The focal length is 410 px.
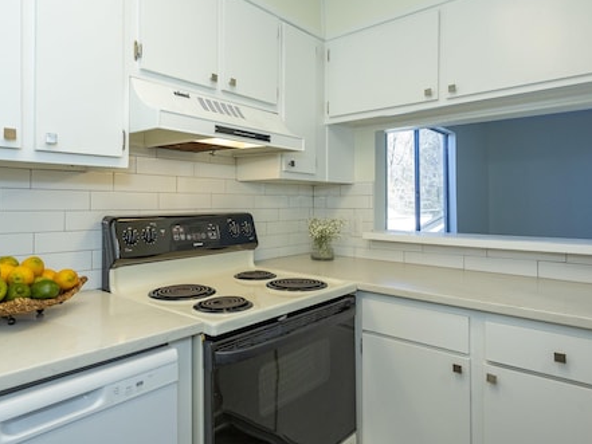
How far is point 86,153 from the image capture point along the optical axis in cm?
129

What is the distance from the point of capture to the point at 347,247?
2625mm

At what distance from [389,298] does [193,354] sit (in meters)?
0.88

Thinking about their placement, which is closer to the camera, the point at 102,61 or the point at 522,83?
the point at 102,61

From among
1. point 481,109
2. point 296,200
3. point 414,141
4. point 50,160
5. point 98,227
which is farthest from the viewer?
point 414,141

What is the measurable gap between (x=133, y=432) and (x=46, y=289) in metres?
0.46

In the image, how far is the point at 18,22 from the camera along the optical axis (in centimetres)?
111

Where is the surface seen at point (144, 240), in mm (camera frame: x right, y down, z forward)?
(-615, 74, 1606)

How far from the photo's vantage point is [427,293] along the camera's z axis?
1646 millimetres

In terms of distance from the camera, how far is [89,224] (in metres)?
1.55

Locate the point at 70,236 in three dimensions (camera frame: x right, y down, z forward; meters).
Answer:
(-0.86, 0.06, 1.49)

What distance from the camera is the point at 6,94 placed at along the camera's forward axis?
3.61ft

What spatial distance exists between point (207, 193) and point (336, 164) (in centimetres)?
83

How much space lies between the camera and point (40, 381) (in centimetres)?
88

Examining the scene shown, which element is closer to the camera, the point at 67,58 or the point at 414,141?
the point at 67,58

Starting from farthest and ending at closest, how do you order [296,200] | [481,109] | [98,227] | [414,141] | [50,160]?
1. [414,141]
2. [296,200]
3. [481,109]
4. [98,227]
5. [50,160]

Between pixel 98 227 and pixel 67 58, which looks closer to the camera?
pixel 67 58

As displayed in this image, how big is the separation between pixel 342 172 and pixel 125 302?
1527mm

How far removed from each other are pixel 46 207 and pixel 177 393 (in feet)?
2.75

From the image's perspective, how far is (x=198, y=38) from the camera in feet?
5.39

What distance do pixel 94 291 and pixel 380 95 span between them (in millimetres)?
1651

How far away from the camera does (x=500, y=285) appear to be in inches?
71.3

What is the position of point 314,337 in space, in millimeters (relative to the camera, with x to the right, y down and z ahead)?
(65, 433, 1570)
